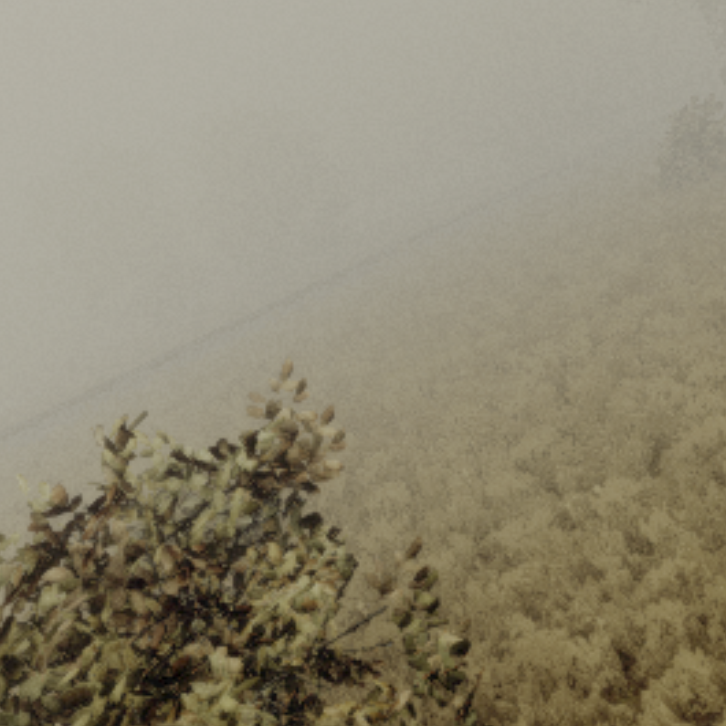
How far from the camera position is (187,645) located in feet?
18.9

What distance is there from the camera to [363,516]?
42.7 ft

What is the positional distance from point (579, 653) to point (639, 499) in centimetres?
309

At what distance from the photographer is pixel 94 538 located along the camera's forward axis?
5337 millimetres

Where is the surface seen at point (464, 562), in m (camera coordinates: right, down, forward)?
(1.26, 2.36, 10.69)

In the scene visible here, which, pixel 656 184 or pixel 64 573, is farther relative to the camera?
pixel 656 184

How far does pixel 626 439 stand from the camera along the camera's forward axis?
11595mm

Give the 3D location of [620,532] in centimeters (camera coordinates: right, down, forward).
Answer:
(275, 176, 925)

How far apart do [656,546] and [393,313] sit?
19889mm

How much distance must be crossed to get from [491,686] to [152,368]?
3275 centimetres

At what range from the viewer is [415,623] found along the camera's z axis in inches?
240

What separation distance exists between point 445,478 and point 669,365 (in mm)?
4857

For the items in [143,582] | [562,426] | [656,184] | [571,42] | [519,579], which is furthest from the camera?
[571,42]

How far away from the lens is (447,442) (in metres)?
14.7

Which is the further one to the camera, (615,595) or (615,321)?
(615,321)

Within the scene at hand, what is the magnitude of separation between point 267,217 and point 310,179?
12.9ft

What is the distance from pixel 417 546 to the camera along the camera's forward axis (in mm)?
6209

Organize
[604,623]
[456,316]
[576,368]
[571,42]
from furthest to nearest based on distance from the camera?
1. [571,42]
2. [456,316]
3. [576,368]
4. [604,623]

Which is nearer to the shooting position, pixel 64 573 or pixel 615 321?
pixel 64 573
